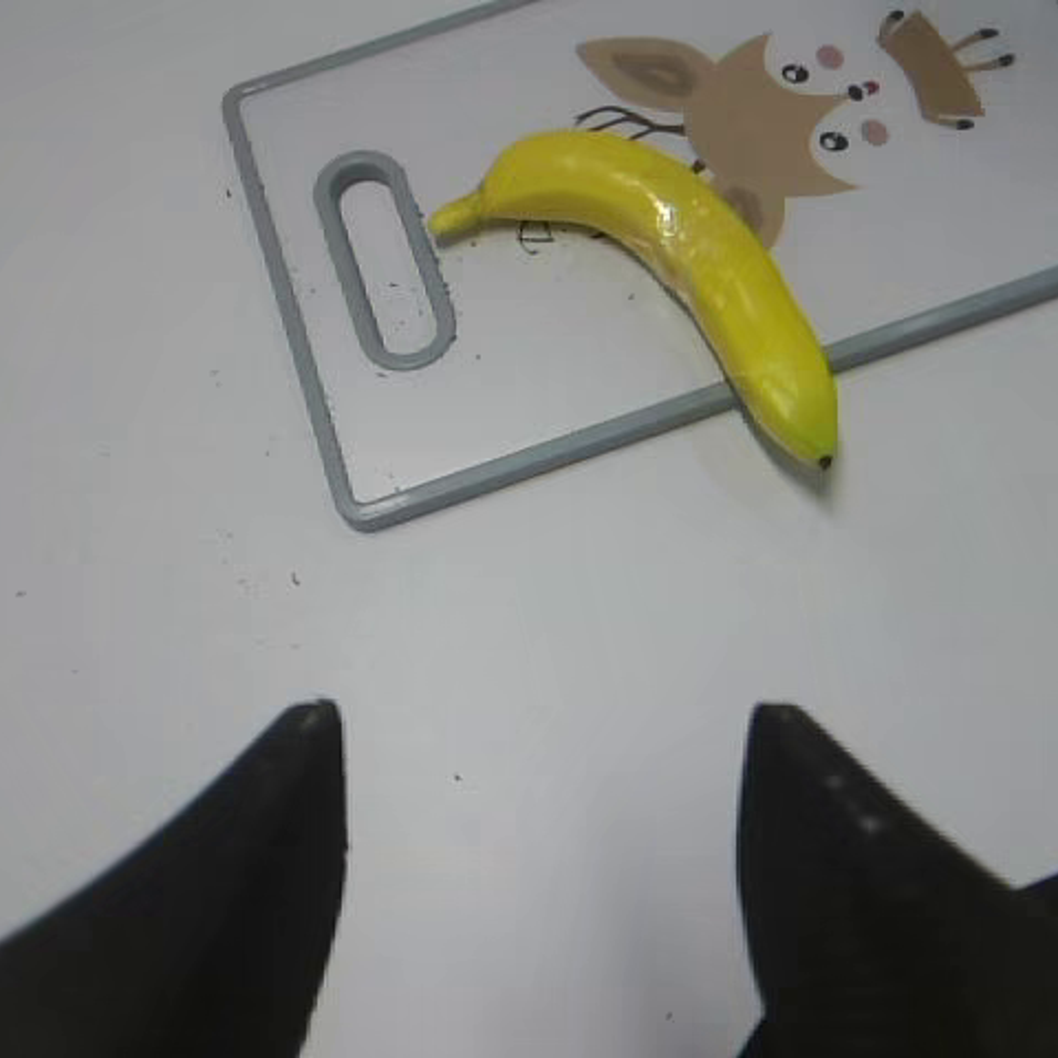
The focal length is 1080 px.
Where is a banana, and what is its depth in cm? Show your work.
Position in the image: (607, 181)
Endpoints: (497, 162), (828, 365)
Apparent size = √((828 − 497)² + (365 − 162)²) = 388 px
Real size ≈ 15.8 cm
Depth = focal length × real size ÷ apparent size = 1080 × 15.8 ÷ 388 = 44.0 cm
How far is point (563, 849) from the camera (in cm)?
37.0
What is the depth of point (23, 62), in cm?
52.2
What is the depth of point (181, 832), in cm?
8.9
